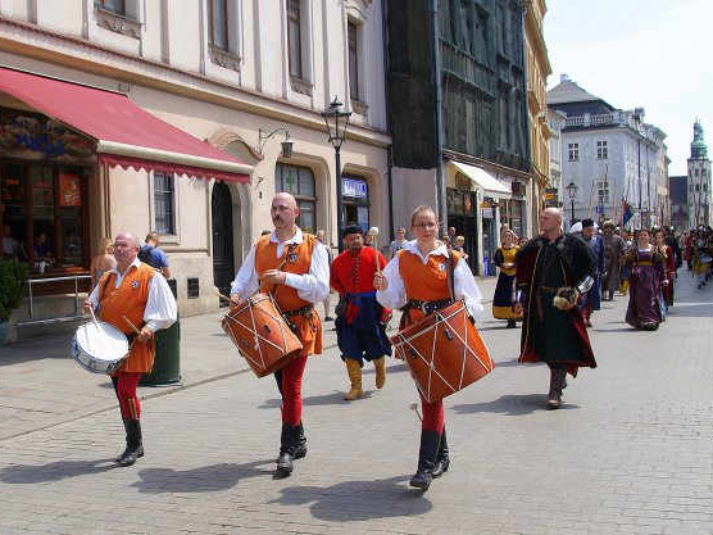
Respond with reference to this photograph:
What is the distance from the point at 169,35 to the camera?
15.6 m

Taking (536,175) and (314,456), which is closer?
(314,456)

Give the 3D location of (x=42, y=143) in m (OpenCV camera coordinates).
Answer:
(-4.76, -1.89, 12.98)

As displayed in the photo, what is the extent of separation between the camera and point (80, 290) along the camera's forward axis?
13824mm

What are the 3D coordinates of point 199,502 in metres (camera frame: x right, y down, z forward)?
(-0.92, 1.38, 5.03)

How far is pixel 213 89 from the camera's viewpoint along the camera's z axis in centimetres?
1676

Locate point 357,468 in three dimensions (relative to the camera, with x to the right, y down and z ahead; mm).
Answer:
(4, 1331, 5672)

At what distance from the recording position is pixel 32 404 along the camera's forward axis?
822cm

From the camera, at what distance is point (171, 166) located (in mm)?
11896

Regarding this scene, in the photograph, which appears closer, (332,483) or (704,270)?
(332,483)

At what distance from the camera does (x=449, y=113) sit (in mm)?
27543

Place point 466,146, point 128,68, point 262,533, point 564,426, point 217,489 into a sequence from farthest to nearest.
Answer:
point 466,146 > point 128,68 > point 564,426 > point 217,489 > point 262,533

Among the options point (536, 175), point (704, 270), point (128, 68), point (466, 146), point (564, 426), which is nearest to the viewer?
point (564, 426)

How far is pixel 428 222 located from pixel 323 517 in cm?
190

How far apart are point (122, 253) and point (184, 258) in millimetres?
10076

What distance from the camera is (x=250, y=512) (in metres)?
4.82

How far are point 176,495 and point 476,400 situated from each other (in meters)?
3.60

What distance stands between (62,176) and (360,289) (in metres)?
7.27

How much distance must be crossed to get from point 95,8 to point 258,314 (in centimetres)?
1017

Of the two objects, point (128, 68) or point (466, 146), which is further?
point (466, 146)

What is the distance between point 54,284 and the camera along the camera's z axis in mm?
13375

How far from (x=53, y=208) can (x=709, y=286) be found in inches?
762

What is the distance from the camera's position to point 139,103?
584 inches
